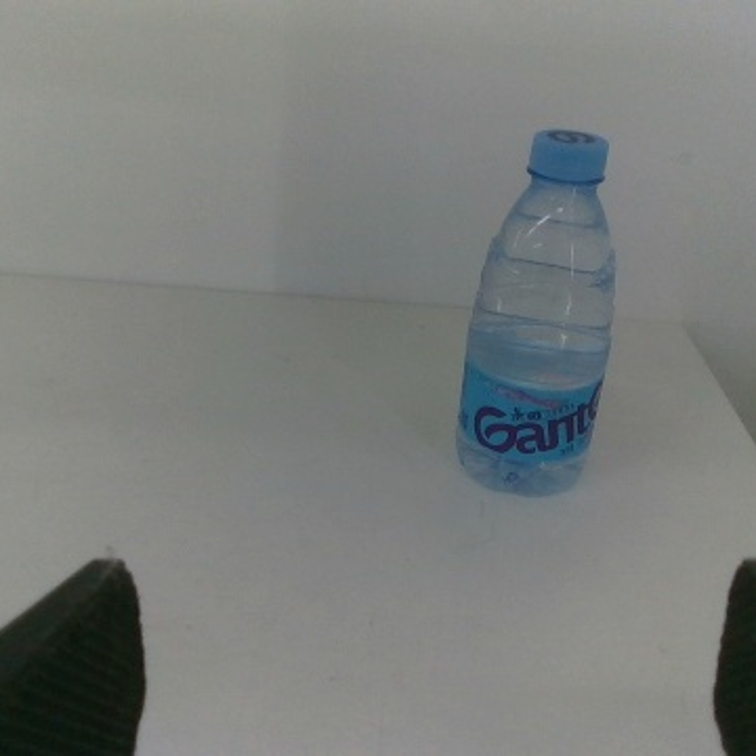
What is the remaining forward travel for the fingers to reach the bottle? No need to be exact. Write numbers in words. eleven inches
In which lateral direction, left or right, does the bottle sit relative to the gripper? right
